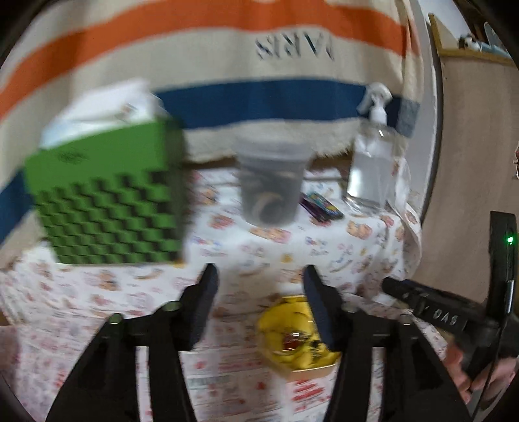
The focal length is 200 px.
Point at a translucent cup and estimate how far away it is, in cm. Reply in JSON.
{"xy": [271, 182], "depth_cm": 22.0}
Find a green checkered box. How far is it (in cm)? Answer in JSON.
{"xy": [107, 201], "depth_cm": 13.6}
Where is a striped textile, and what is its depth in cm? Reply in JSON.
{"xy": [227, 49], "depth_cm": 18.7}
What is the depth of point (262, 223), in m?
0.24
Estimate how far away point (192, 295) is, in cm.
8.8
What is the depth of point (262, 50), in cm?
20.8
